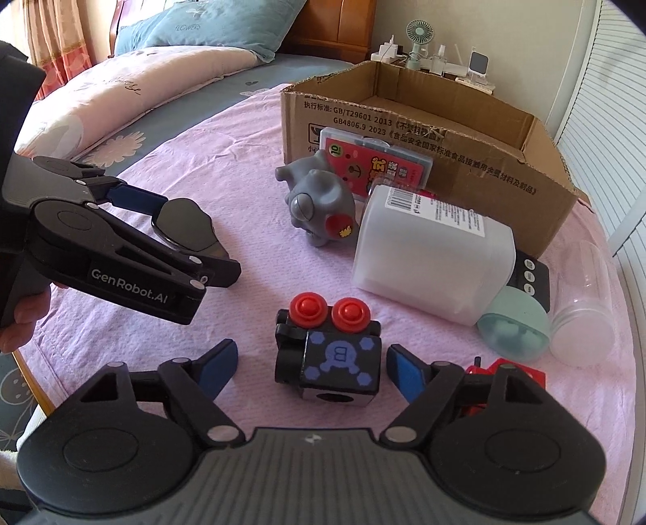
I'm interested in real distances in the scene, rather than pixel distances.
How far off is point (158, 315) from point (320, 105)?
0.19m

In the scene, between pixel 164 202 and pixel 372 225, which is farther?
pixel 164 202

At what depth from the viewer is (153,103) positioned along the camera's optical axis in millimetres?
562

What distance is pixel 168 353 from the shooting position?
15.5 cm

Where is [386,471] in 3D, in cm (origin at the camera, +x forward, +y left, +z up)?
(4.5, -1.4, -3.6)

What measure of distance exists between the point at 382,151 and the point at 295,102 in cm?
8.2

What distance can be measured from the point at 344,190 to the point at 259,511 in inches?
6.42

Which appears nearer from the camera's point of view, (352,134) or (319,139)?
(352,134)

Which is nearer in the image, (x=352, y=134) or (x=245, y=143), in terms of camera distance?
(x=352, y=134)

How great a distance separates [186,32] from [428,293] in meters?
1.26

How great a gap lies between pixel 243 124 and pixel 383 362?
0.33 metres

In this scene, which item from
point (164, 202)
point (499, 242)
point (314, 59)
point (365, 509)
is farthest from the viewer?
point (314, 59)

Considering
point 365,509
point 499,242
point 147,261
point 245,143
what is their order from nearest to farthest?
point 365,509
point 147,261
point 499,242
point 245,143

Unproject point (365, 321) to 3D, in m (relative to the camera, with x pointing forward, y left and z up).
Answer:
(0.139, -0.025, -0.021)

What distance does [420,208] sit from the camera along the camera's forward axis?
0.14m

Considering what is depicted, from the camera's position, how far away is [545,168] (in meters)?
0.23

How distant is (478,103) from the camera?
0.32 meters

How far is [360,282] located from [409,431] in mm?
126

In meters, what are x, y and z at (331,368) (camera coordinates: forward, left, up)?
(0.127, -0.008, -0.040)

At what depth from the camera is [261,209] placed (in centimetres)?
23.4

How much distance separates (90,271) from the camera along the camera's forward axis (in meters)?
0.09

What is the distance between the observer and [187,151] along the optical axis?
0.962 ft

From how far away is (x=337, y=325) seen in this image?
0.461 ft
